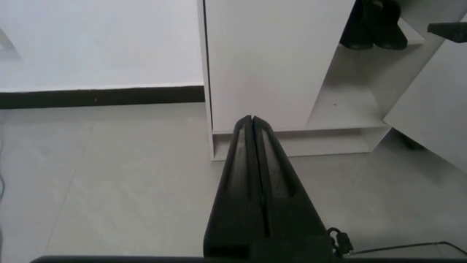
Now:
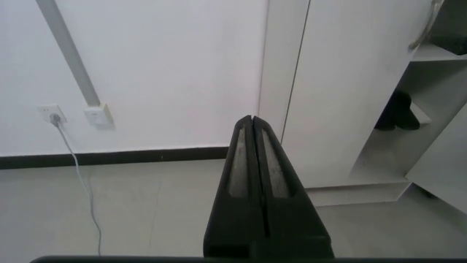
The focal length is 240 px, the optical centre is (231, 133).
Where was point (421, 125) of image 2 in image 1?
[410, 45]
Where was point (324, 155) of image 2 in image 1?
[270, 81]
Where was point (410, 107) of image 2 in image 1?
[398, 22]
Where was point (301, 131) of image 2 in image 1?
[228, 37]
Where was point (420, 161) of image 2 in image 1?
[405, 96]
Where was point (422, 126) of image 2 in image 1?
[411, 47]
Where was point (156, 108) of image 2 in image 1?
[65, 28]
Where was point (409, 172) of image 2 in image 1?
[389, 113]
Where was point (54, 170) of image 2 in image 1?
out of view
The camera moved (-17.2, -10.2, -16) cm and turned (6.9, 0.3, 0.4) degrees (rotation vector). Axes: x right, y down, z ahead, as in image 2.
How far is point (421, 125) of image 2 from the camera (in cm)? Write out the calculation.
Match in image 1: (410, 45)
Lens distortion: small
With the camera's turn undone = (410, 45) rotated by (-6.9, -0.3, -0.4) degrees = (401, 76)
Parallax in y = 76 − 125 = -49 px
Pixels from centre = 76 − 133 = -57 px
Depth = (focal length × move down − pixels from centre × move ahead) / parallax = (240 × (-10.2) − (-57) × (-16)) / (-49) = (-2448 − 912) / (-49) = -3360 / (-49) = 68.6 cm
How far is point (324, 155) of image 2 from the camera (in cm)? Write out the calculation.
Match in image 1: (270, 81)
Lens distortion: small
With the camera's turn undone = (270, 81) rotated by (-6.9, -0.3, -0.4) degrees = (268, 110)
Parallax in x = 268 − 324 = -56 px
Pixels from centre = 268 − 231 = 37 px
Depth = (focal length × move right − pixels from centre × move ahead) / parallax = (240 × (-17.2) − 37 × (-16)) / (-56) = (-4128 − (-592)) / (-56) = -3536 / (-56) = 63.1 cm
